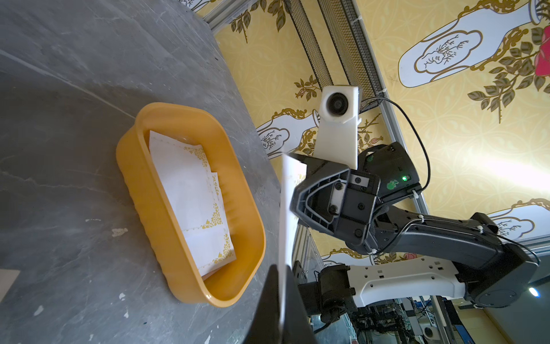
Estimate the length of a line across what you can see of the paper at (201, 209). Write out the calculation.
True size ≈ 19.7 cm
Endpoints: (173, 139), (224, 264)
Size in pixels = √((224 − 173)² + (264 − 139)²) = 135 px
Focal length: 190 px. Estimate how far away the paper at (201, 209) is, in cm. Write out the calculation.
Depth = focal length × true size ÷ size in pixels = 190 × 19.7 ÷ 135 = 27.7 cm
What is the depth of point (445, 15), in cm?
52.1
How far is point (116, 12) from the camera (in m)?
0.302
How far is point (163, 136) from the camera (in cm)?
28.1
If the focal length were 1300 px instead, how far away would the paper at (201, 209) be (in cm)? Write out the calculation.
Depth = focal length × true size ÷ size in pixels = 1300 × 19.7 ÷ 135 = 189.7 cm
